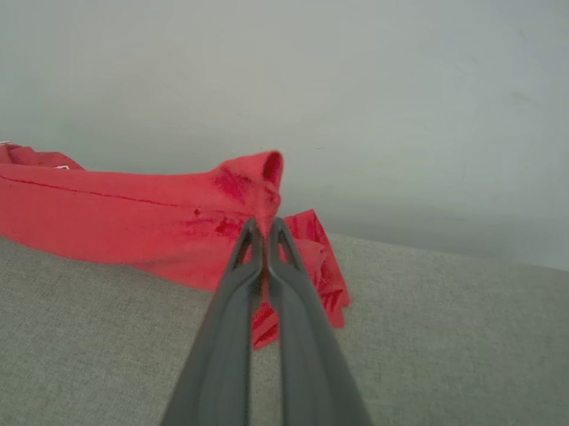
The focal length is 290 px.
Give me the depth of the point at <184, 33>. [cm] ~26.1 centimeters
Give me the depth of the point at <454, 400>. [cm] ~17.5 centimeters
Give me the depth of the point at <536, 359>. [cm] ~19.6 centimeters
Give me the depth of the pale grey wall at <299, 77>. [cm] ~28.6 centimeters
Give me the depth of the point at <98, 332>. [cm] ~18.0 centimeters
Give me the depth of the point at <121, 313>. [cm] ~19.0 centimeters
